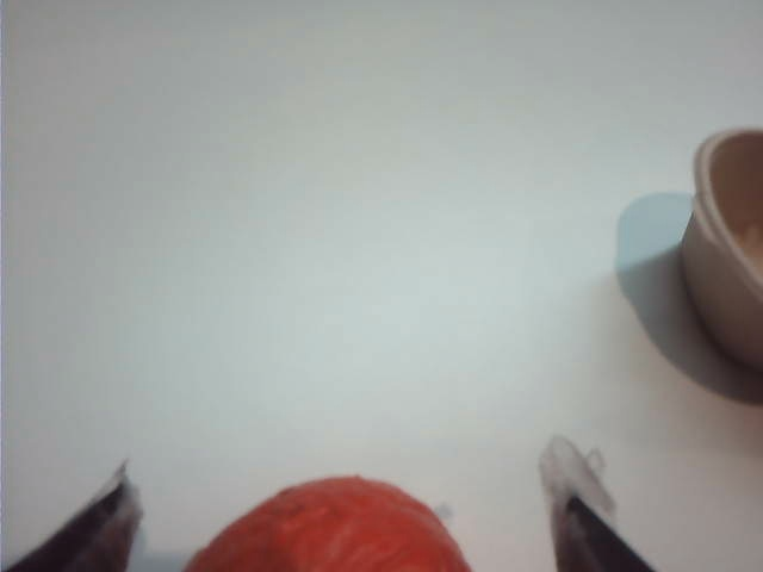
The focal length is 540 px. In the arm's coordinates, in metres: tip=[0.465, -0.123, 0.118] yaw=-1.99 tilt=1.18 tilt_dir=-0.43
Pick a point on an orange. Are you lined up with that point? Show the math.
Orange: at (335, 529)
Going straight down, the gripper lands at: (339, 530)
Gap right in the image: about 0.000 m
Gap up in the image: about 0.000 m
Image right, in the arm's axes = (cos(yaw), sin(yaw)) = (cos(-1.99), sin(-1.99)) = (-0.407, -0.913)
Image up, in the arm's axes = (-sin(yaw), cos(yaw)) = (0.913, -0.407)
Move = gap right * image right + gap up * image up = 0.000 * (-0.407, -0.913) + 0.000 * (0.913, -0.407) = (0.000, 0.000) m
Goal = tip + move = (0.465, -0.123) + (0.000, 0.000) = (0.465, -0.123) m
Length of the move = sqrt(0.000^2 + 0.000^2) = 0.000 m
Lined up (within 0.02 m)? 0.000 < 0.02, so yes
